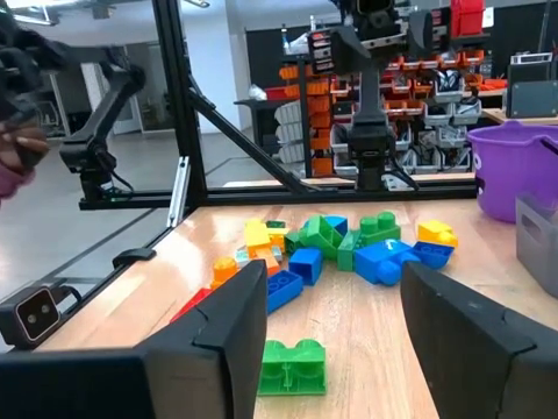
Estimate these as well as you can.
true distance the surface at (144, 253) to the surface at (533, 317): 19.9 inches
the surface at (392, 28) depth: 18.4 inches
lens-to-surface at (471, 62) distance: 80.9 inches
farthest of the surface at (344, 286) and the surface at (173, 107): the surface at (173, 107)
